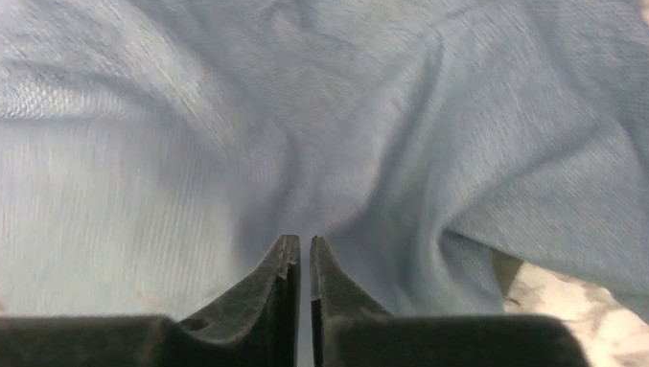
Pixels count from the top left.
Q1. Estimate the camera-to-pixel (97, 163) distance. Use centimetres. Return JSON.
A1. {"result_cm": 20.3}

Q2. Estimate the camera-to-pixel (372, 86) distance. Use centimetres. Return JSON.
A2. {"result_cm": 26.7}

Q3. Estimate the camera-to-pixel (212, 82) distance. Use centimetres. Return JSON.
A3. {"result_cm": 22.8}

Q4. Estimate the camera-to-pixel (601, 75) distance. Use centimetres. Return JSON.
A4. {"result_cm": 23.5}

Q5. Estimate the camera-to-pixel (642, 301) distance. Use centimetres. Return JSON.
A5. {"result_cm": 24.6}

